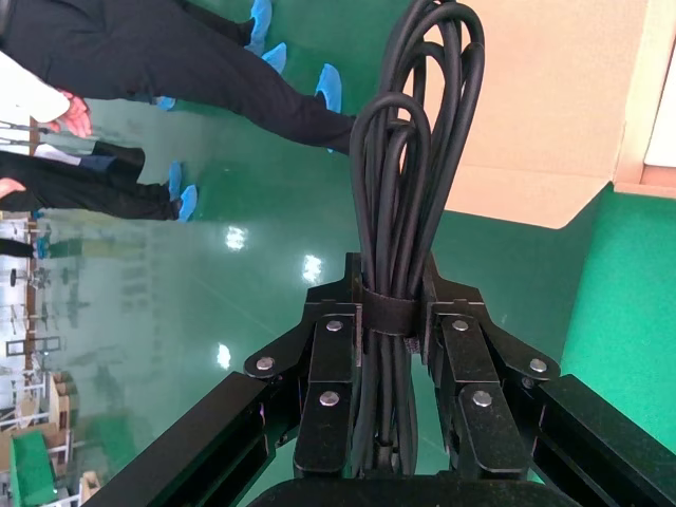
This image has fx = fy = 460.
farther from camera: the spot at pixel (619, 363) or the spot at pixel (202, 486)?
=> the spot at pixel (619, 363)
Report the depth value at the spot at pixel (375, 247). In cm, please.
=> around 14.7 cm
Need depth of the spot at pixel (585, 245) from the camera. In cm, please.
=> around 40.1 cm
